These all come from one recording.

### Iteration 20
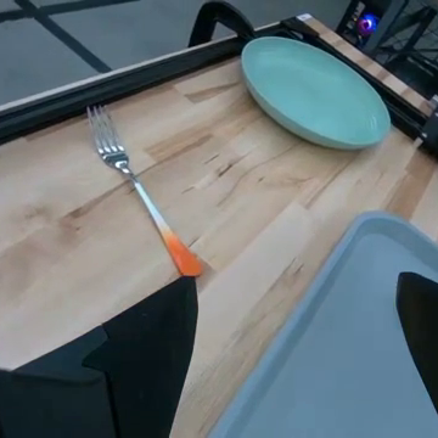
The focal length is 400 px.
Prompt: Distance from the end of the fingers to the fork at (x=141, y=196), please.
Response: around 30.8cm


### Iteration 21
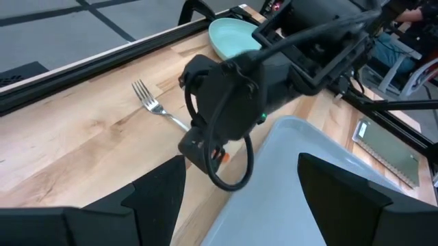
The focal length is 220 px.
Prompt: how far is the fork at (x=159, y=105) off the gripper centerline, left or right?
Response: left by 12.2cm

